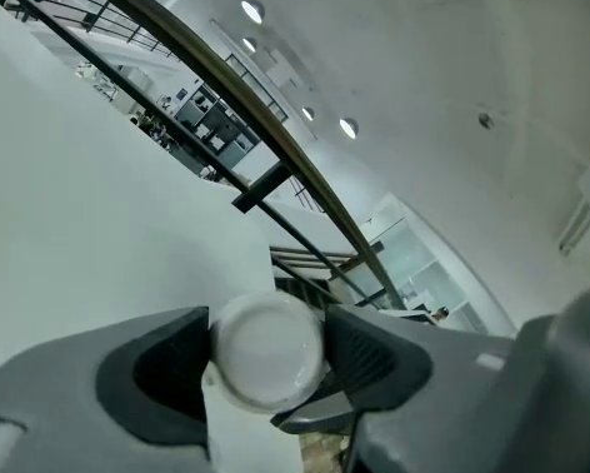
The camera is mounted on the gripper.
From the lens, the spot at [245, 101] is about 15.8 inches away.
As the crow flies, the spot at [105, 149] to the spot at [331, 230] is 128.1 inches.
Measured from the camera, the spot at [333, 207] is 27.0 inches away.
In this image, the depth of the spot at [331, 230] is roughly 130.6 inches.
The spot at [170, 192] appears at a camera distance of 12.8 inches.
